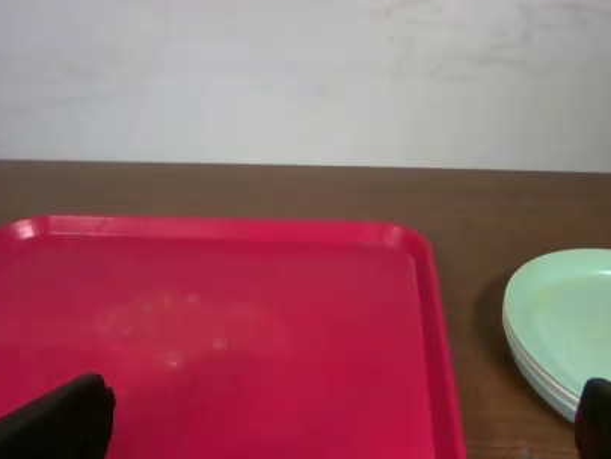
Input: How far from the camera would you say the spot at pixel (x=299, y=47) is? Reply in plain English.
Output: The distance from the camera to the spot at pixel (x=299, y=47) is 557 mm.
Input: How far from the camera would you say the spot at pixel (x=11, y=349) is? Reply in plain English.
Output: The distance from the camera to the spot at pixel (x=11, y=349) is 358 mm.
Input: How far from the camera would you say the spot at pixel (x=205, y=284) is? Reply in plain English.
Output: The distance from the camera to the spot at pixel (x=205, y=284) is 414 mm.
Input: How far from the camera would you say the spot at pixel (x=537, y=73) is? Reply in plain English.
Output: The distance from the camera to the spot at pixel (x=537, y=73) is 529 mm.
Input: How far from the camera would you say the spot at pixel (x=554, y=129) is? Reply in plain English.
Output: The distance from the camera to the spot at pixel (x=554, y=129) is 558 mm.
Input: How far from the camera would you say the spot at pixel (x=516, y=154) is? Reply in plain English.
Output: The distance from the camera to the spot at pixel (x=516, y=154) is 579 mm.
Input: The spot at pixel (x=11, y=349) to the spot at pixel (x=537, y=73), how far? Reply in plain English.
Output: The actual distance between the spot at pixel (x=11, y=349) and the spot at pixel (x=537, y=73) is close to 562 mm.
